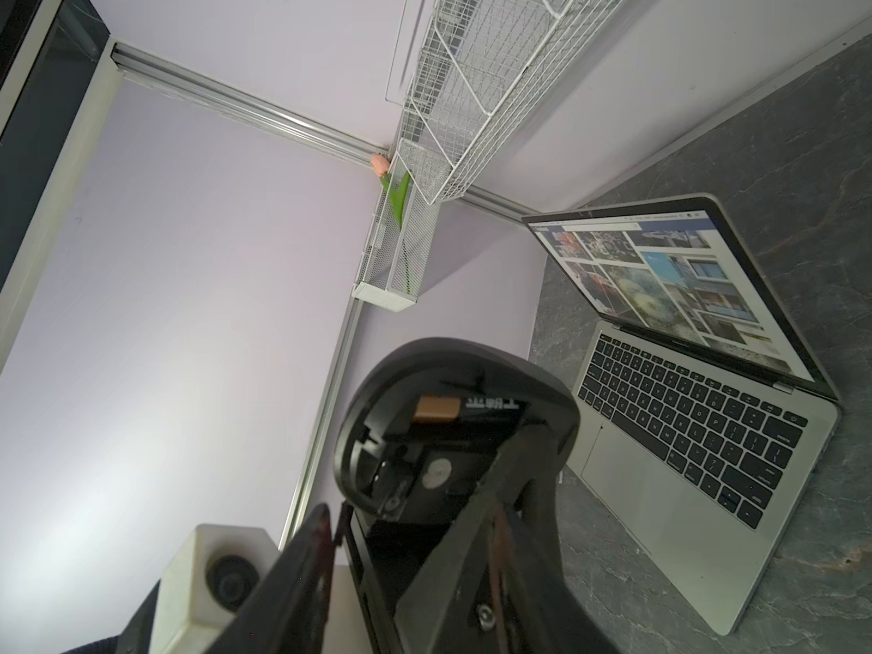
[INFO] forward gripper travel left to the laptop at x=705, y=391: 0.259 meters.
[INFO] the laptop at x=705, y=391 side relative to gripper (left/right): Right.
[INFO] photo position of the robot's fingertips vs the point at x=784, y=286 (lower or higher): Lower.
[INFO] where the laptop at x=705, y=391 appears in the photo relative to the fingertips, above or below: Above.
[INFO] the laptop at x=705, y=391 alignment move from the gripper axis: 0.316 meters to the right, 0.154 meters down.
